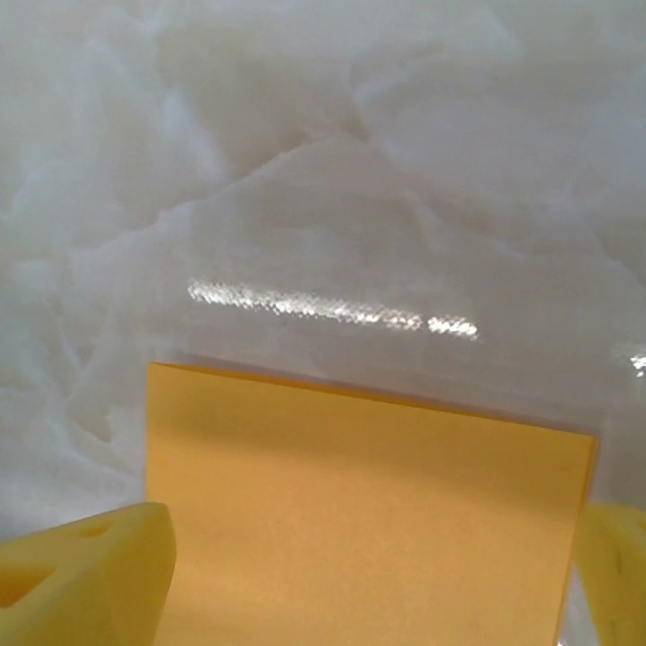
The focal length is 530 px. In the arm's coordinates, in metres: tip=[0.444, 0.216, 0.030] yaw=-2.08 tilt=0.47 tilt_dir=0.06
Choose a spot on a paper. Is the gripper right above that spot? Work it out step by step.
Paper: pixel (361, 512)
Spot straight below the gripper: (400, 490)
Offset right in the image ≈ -0.010 m
Offset up in the image ≈ -0.005 m
Image right, in the arm's axes = (cos(yaw), sin(yaw)) = (cos(-2.08), sin(-2.08)) = (-0.487, -0.873)
Image up, in the arm's axes = (-sin(yaw), cos(yaw)) = (0.873, -0.487)
Move = offset right × image right + offset up × image up = -0.010 × (-0.487, -0.873) + (-0.005) × (0.873, -0.487) = (0.001, 0.011) m
Target = tip + move = (0.444, 0.216) + (0.001, 0.011) = (0.445, 0.227) m
Distance to move = √(0.001² + 0.011²) = 0.011 m
Lined up (within 0.02 m)? 0.011 < 0.02, so yes
